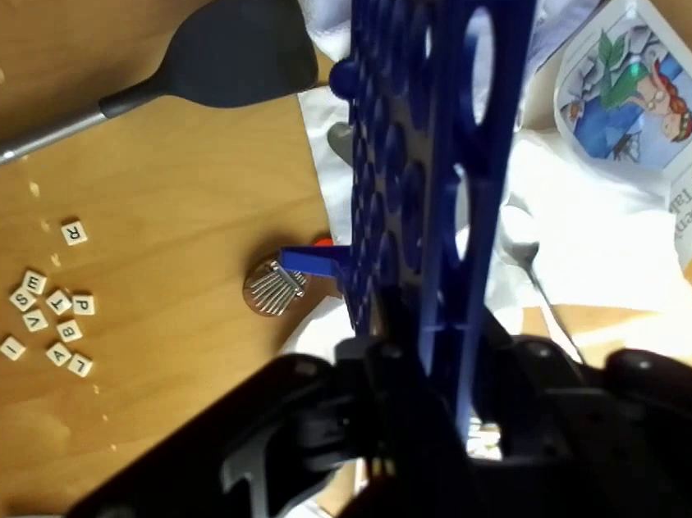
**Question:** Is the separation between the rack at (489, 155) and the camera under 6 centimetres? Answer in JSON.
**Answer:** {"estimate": false}

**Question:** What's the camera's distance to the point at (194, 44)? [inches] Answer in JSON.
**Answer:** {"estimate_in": 18.5}

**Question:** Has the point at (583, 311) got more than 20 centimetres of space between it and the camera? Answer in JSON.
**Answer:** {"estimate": true}

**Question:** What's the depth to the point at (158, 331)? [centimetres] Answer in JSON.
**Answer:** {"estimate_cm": 57.8}

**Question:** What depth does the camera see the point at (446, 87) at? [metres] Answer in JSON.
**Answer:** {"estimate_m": 0.108}

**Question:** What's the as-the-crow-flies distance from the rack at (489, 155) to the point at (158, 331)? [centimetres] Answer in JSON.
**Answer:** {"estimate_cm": 51.8}

